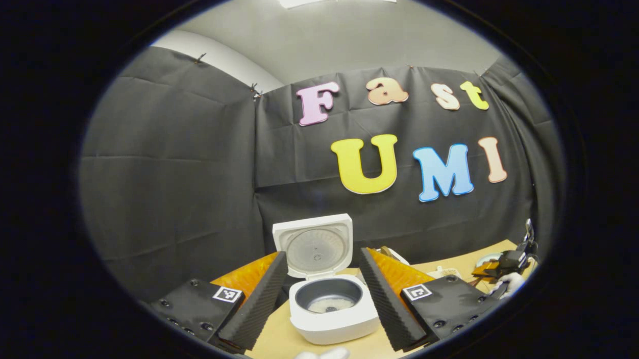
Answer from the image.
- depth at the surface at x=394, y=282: 80 mm
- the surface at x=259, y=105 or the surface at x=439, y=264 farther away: The surface at x=259, y=105
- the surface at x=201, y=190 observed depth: 639 mm
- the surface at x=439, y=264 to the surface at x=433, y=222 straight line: 276 mm
